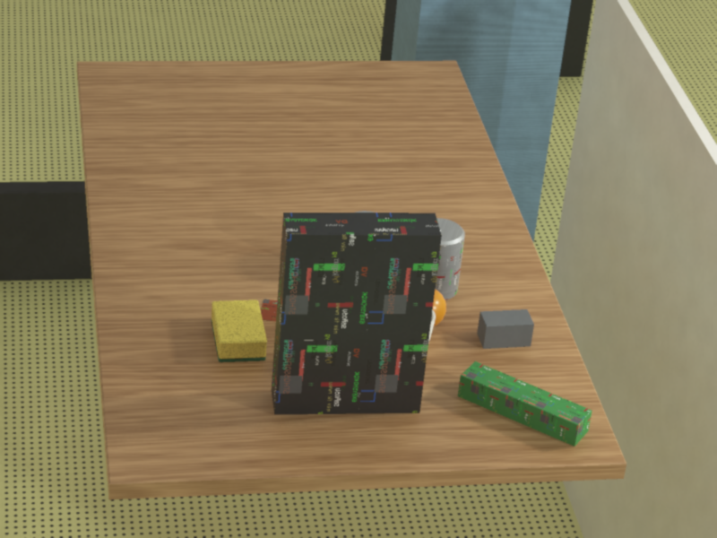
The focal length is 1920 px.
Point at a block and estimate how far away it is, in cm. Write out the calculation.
Position in the image: (505, 328)
Endpoints: (477, 330), (533, 327)
Span in pixels = √((533 − 477)² + (330 − 327)²) = 56 px
Real span ≈ 8.2 cm
Distance = focal length × real span / span in pixels = 1920 × 8.2 / 56 = 281.1 cm
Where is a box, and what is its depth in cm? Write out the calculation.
Position in the image: (354, 312)
Endpoints: (277, 308), (430, 319)
Span in pixels = √((430 − 277)² + (319 − 308)²) = 153 px
Real span ≈ 21.0 cm
Distance = focal length × real span / span in pixels = 1920 × 21.0 / 153 = 263.5 cm
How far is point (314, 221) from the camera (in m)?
2.540
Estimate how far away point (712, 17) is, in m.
5.796
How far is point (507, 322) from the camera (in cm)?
283.4
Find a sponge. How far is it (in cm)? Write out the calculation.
Position in the image: (238, 331)
Endpoints: (214, 332), (264, 330)
Span in pixels = √((264 − 214)² + (332 − 330)²) = 50 px
Real span ≈ 7.3 cm
Distance = focal length × real span / span in pixels = 1920 × 7.3 / 50 = 280.3 cm
